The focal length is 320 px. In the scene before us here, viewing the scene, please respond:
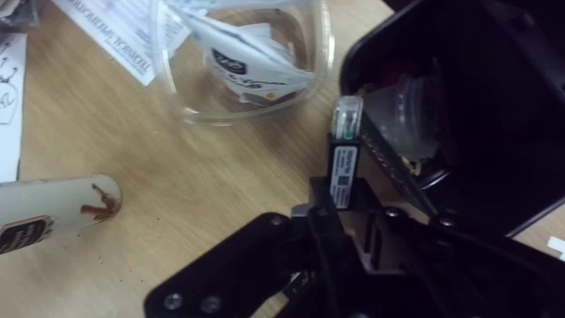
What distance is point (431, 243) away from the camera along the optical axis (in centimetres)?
10.2

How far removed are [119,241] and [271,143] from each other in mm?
248

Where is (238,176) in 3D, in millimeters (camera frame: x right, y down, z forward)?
(-59, 20, 431)

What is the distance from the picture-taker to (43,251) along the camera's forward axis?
44.6 cm

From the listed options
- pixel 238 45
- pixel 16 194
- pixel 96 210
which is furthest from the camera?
pixel 96 210

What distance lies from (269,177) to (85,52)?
1.007ft

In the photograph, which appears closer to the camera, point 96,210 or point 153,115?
point 96,210

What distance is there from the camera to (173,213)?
44.1 centimetres

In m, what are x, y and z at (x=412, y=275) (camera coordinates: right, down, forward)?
(0.036, 0.032, 0.091)

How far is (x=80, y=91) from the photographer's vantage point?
0.450 meters

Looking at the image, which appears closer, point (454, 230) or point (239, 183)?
point (454, 230)

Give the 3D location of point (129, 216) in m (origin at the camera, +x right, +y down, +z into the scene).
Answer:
(-0.210, 0.076, 0.445)

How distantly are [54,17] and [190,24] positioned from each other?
1.040ft

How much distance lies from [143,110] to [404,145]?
1.108 feet

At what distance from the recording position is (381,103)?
350 millimetres

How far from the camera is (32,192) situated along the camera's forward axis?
31.8 cm

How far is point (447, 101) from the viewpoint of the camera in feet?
1.168

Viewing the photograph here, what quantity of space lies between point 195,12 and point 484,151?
1.060 ft

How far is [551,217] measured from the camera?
386 mm

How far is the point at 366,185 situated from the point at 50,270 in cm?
47.9

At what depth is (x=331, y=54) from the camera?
1.346ft

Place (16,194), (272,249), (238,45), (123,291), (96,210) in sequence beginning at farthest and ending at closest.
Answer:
(123,291)
(96,210)
(16,194)
(238,45)
(272,249)

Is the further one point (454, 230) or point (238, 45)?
point (238, 45)
